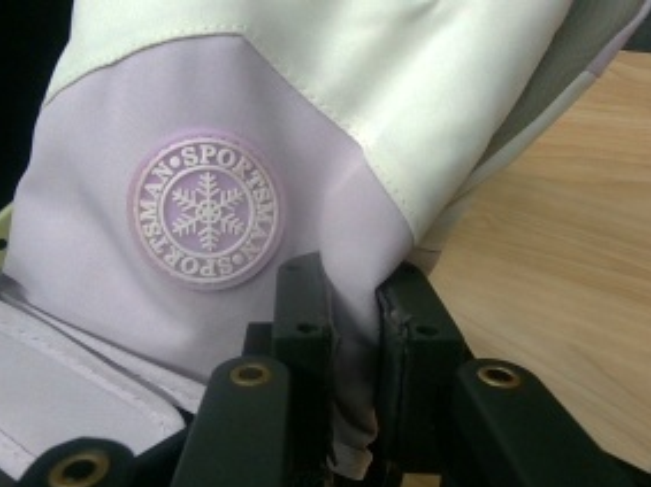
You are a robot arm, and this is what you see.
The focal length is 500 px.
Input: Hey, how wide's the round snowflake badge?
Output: 1.2 in.
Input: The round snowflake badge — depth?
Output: 4.0 in.
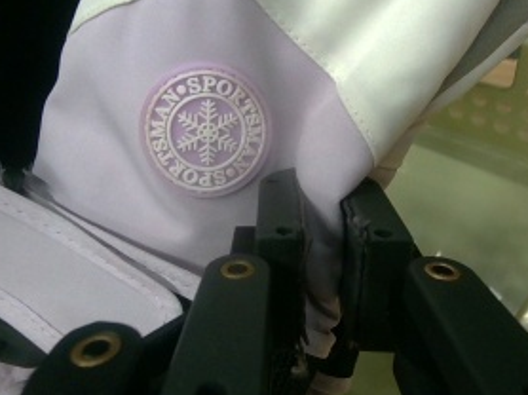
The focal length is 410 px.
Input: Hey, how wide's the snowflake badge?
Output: 1.1 in.
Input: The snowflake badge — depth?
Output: 3.8 in.
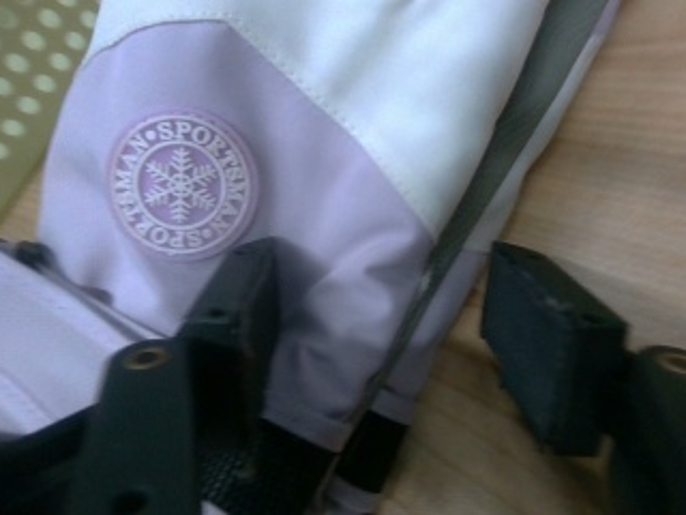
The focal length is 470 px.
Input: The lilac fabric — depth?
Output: 3.9 in.
